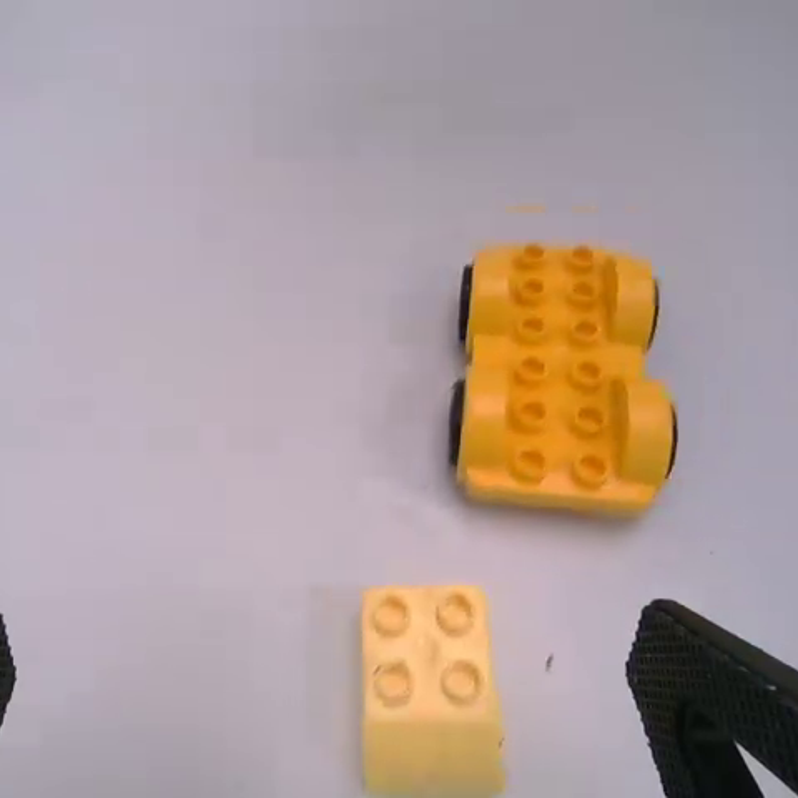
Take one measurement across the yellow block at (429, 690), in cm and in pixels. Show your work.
Actual size ≈ 3.1 cm
Endpoints: (364, 692), (495, 690)
Apparent size = √((495 - 364)² + (692 - 690)²) = 131 px
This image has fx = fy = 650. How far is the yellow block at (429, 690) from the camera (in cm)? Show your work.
Distance from the camera = focal length × actual size / apparent size = 650 × 3.1 / 131 = 15.4 cm
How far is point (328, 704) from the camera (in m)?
0.174
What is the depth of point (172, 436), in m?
0.225
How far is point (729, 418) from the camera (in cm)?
20.5
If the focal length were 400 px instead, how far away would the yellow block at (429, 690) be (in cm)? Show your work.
Distance from the camera = focal length × actual size / apparent size = 400 × 3.1 / 131 = 9.5 cm
